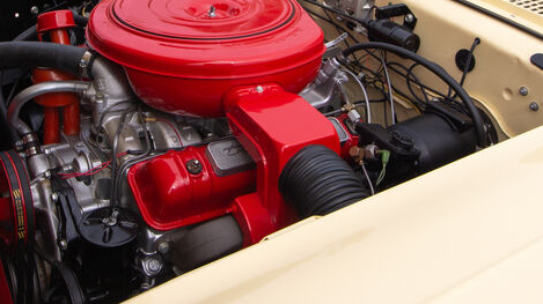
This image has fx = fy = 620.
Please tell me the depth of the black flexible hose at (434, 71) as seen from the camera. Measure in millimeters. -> 1136 mm
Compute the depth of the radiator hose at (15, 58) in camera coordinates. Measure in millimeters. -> 1127 mm
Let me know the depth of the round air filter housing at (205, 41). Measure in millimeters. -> 1043 mm
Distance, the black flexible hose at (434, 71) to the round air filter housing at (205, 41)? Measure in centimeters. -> 43.1 cm
